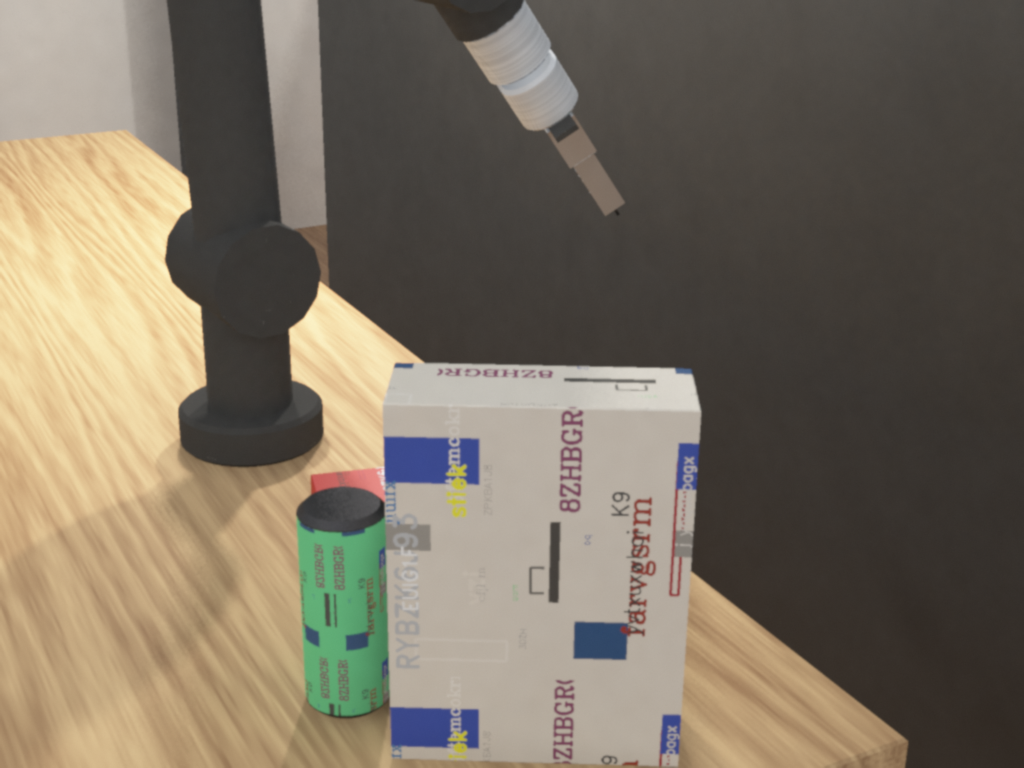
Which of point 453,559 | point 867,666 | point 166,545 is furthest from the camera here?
point 867,666

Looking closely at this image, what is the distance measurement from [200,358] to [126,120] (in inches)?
106.46

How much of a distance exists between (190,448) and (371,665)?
0.407 m

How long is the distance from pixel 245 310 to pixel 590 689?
1.571 ft

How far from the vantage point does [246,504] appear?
1.132 metres

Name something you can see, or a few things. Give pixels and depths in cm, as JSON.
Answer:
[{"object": "can", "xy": [344, 601], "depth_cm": 83.6}]

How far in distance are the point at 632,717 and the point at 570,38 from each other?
43.45 inches

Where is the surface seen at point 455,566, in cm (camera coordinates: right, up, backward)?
(-3.1, -9.9, -78.5)

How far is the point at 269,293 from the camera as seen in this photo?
1153mm

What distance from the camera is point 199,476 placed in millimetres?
1177

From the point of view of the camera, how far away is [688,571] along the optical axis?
782 millimetres

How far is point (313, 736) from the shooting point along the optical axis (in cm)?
85.5

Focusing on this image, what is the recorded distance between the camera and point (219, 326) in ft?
3.849

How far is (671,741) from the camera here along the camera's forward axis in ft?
2.703

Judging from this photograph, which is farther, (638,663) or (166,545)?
(166,545)

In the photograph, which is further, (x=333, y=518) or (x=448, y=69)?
(x=448, y=69)

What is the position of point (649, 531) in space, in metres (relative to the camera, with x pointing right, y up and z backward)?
(0.074, -0.079, -0.773)

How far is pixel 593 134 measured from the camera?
1.731 meters
